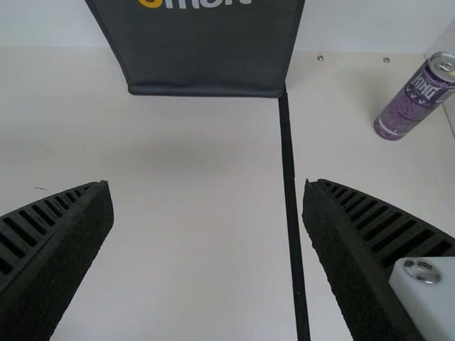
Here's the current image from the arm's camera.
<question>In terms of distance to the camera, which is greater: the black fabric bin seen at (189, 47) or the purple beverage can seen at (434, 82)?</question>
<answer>the black fabric bin</answer>
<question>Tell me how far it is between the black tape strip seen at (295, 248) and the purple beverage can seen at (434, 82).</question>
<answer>about 30.1 cm</answer>
